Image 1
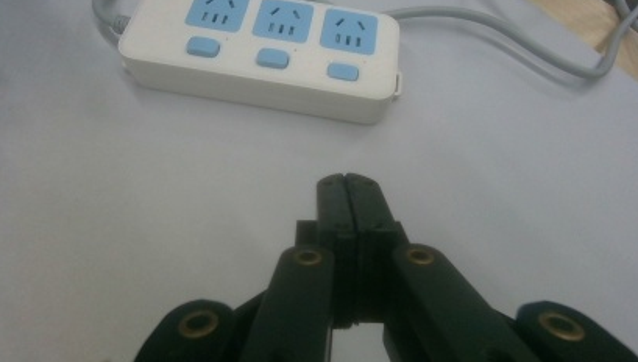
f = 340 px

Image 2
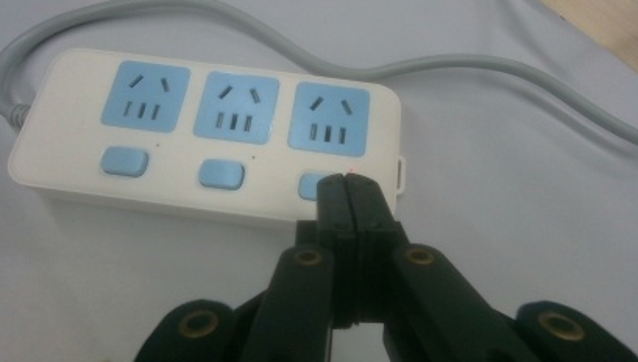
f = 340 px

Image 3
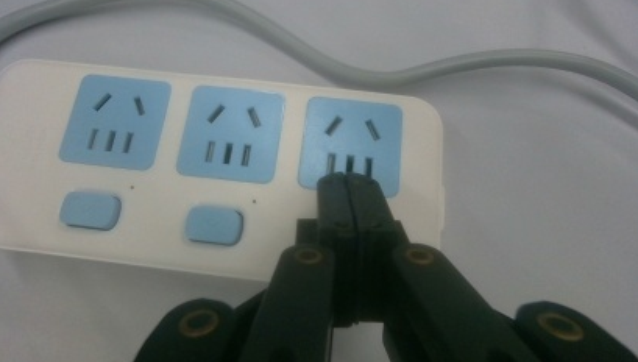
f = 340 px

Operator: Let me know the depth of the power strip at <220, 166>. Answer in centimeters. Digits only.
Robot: 11.7
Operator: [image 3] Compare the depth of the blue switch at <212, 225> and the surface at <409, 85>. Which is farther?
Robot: surface at <409, 85>
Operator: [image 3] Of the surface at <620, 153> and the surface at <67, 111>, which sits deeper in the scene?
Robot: surface at <620, 153>
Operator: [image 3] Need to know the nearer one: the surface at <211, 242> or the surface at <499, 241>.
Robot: surface at <211, 242>
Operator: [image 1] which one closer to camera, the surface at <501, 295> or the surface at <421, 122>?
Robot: surface at <501, 295>
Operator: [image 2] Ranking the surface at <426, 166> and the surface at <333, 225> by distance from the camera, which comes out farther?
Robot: surface at <426, 166>
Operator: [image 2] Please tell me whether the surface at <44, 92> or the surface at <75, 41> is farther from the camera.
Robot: surface at <75, 41>
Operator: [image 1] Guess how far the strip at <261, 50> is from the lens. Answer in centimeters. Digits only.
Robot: 20.1
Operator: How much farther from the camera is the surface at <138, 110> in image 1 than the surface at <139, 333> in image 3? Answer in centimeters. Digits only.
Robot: 8.3
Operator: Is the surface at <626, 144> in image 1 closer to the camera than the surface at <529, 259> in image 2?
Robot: no
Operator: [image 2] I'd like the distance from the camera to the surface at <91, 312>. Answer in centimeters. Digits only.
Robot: 15.3
